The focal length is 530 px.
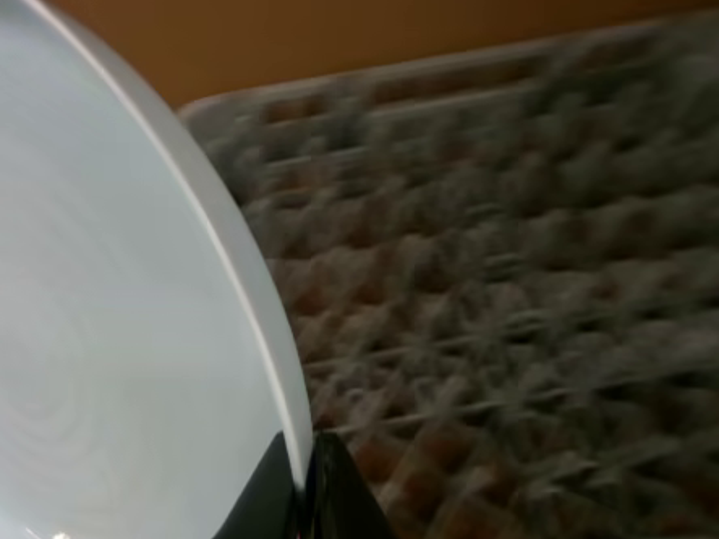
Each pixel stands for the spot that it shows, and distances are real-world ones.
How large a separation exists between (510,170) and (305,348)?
0.750 ft

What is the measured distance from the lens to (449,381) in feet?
1.317

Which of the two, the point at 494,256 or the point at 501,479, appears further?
the point at 494,256

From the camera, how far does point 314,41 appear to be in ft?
1.378

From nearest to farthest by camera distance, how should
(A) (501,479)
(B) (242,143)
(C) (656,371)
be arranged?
(A) (501,479) < (C) (656,371) < (B) (242,143)

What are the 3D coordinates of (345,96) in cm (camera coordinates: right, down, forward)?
(-1.3, -15.1, 45.6)

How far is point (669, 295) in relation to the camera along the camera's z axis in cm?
42.5

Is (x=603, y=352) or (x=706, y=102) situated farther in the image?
(x=706, y=102)

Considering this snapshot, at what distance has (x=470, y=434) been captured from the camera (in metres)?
0.386

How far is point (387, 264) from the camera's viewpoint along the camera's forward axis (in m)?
0.439

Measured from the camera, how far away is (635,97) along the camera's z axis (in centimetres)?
47.4

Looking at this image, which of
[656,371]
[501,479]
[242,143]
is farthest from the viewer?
[242,143]

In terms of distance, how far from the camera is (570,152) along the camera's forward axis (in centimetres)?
46.1

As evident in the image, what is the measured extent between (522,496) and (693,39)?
1.354ft

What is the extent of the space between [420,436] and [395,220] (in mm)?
174

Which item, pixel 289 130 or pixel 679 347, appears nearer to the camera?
pixel 679 347

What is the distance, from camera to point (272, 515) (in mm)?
62

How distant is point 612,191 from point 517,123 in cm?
9.6

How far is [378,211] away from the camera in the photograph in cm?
45.4

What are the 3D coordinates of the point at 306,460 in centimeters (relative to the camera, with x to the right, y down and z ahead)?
(-0.8, 2.9, 7.9)

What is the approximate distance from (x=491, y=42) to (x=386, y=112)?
10.5cm

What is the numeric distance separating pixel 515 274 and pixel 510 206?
0.195 feet

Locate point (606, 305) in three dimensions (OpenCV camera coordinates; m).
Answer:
(0.187, 0.027, 0.422)
